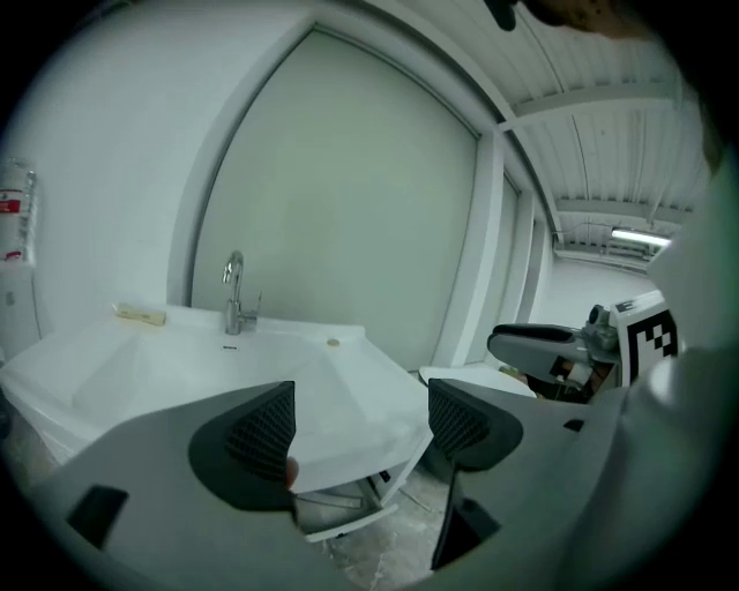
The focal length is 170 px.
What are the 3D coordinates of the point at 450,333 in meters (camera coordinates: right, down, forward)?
(0.619, 0.275, 1.209)

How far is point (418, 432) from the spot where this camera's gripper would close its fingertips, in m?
0.317

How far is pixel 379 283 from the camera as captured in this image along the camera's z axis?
923 mm

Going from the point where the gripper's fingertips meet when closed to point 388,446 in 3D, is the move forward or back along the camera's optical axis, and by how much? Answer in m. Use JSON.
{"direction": "forward", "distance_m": 0.154}

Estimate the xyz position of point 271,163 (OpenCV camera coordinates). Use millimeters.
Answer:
(-398, -554, 566)

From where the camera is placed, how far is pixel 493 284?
58.99 inches

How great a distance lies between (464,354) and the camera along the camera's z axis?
1222 millimetres

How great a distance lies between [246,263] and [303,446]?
26.58 inches

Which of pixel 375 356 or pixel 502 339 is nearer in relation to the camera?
pixel 502 339

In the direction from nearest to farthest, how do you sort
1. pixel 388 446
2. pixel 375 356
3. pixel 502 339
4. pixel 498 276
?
pixel 502 339, pixel 388 446, pixel 375 356, pixel 498 276

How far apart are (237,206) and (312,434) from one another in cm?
79.2

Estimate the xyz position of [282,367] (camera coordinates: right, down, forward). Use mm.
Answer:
(-240, 202, 442)

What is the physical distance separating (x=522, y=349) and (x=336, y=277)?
75.4 cm

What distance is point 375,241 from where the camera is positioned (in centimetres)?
86.4

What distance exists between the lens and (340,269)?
0.810 meters

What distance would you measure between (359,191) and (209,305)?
0.844m

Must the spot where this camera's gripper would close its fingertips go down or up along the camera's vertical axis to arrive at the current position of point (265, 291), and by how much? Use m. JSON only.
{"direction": "up", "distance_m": 0.073}

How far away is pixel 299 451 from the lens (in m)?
0.192

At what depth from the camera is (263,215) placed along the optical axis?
609mm

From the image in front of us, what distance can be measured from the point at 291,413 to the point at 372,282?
839mm

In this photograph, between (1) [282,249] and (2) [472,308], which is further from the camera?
(2) [472,308]

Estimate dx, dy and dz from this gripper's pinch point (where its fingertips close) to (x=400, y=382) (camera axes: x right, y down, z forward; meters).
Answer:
(0.083, 0.191, 0.347)

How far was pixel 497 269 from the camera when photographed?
58.49 inches

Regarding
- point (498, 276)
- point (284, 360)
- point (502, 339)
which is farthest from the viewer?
point (498, 276)

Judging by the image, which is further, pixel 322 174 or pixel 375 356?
pixel 322 174

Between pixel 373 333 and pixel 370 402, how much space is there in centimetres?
61.8

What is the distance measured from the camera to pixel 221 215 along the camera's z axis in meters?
0.530
